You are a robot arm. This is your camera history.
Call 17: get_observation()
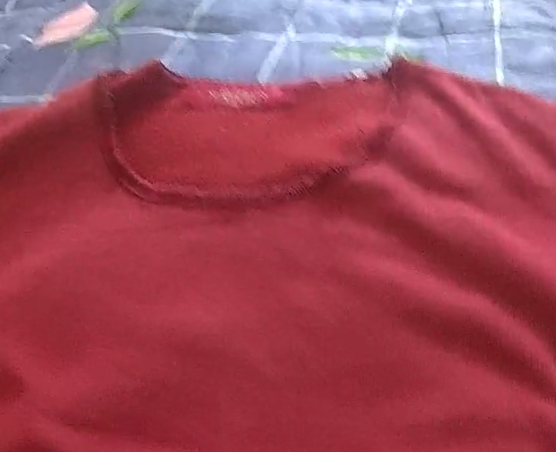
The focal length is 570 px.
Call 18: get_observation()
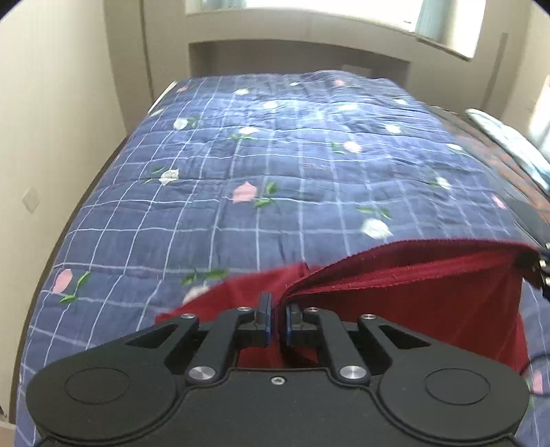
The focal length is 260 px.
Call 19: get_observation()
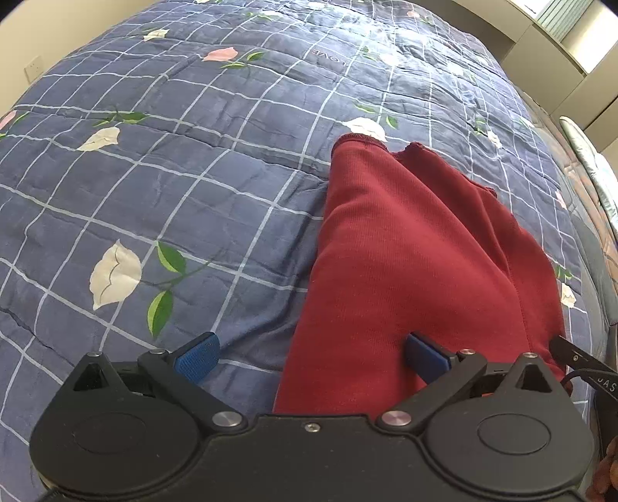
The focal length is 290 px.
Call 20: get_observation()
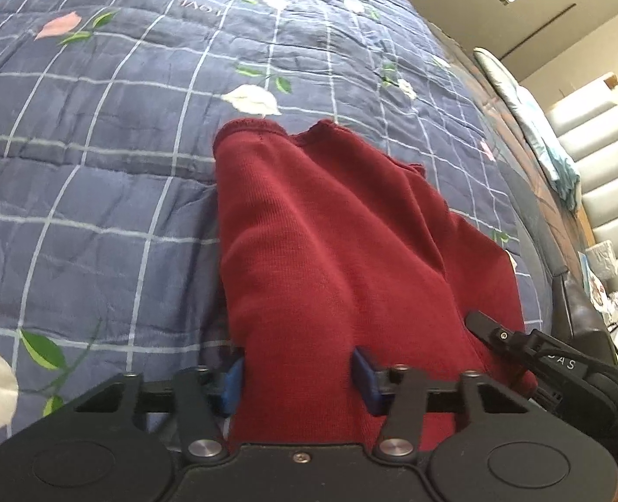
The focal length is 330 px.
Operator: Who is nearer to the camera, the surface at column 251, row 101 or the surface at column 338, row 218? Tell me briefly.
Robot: The surface at column 338, row 218 is the nearer one.
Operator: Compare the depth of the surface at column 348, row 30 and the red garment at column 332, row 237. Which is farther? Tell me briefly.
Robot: The surface at column 348, row 30 is further.
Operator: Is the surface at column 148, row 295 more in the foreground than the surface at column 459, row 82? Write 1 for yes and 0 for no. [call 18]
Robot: 1
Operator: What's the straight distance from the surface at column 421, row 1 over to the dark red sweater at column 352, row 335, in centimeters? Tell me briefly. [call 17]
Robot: 28.1 centimeters or so.
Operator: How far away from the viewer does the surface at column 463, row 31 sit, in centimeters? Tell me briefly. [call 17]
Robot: Around 35.7 centimeters.
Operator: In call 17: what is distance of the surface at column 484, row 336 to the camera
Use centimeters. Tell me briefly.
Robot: Looks like 20.2 centimeters.
